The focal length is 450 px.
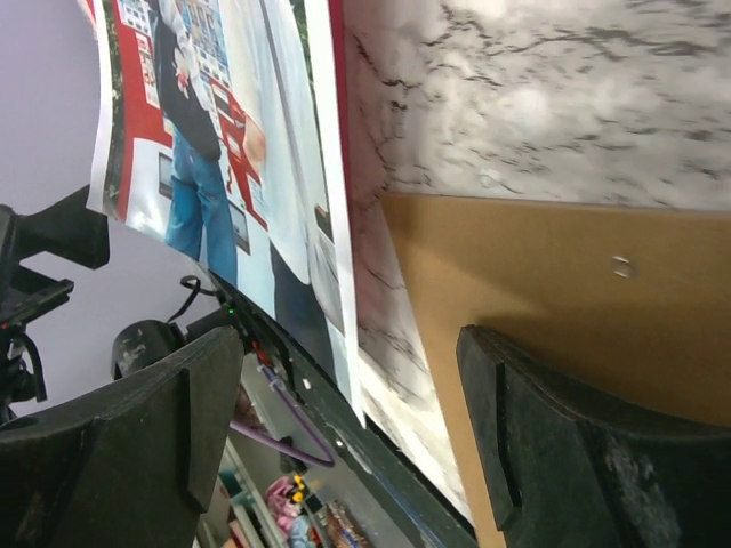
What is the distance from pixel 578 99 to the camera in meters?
0.09

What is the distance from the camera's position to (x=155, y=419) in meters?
0.09

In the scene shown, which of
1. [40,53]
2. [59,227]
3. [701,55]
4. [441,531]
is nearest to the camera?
[701,55]

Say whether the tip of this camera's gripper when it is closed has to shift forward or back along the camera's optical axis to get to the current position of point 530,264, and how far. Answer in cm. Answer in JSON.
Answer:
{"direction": "back", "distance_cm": 3.2}

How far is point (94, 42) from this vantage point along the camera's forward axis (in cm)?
54.7

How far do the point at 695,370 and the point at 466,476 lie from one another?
14.4 cm

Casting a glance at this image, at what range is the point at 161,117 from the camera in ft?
0.97

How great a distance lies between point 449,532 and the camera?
294 mm

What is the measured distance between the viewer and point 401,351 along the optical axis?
21.8 cm

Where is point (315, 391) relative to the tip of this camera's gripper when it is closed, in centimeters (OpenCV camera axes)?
(-4.4, 8.8, 27.3)

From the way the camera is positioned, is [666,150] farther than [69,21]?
No

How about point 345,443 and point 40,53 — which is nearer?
point 345,443

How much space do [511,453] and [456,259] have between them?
2.46 inches

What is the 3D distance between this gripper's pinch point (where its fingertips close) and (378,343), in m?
0.09

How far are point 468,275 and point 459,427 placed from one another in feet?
0.28

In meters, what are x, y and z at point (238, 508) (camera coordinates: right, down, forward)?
(-0.595, 1.059, 2.027)

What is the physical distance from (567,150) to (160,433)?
10.4 cm

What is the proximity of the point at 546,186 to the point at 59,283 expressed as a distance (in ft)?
1.29

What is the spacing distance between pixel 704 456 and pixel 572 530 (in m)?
0.04

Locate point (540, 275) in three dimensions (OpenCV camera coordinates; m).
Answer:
(0.045, 0.000, 0.116)

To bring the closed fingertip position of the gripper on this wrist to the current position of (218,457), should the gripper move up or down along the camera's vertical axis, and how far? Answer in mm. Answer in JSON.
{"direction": "down", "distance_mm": 31}

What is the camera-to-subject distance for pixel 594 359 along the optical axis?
113 mm

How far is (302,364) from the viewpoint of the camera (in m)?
0.42

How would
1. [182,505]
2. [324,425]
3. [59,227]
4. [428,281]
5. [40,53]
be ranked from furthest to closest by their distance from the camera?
[40,53] → [324,425] → [59,227] → [428,281] → [182,505]

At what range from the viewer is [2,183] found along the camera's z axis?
0.56 metres

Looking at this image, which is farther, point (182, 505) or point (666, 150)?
point (182, 505)

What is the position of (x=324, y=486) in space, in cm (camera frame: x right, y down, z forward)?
(-6.4, 31.0, 65.8)
